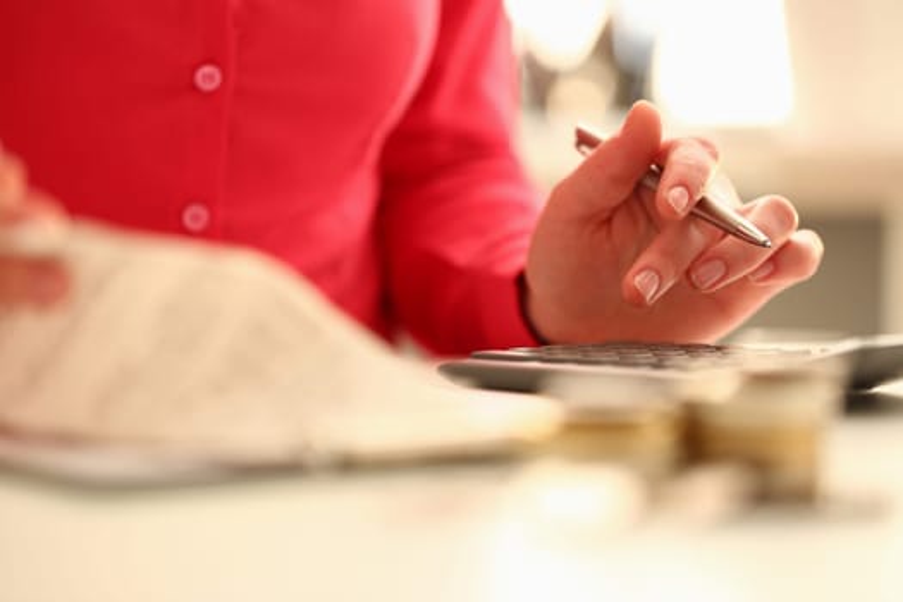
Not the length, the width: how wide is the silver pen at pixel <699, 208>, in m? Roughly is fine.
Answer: 0.01
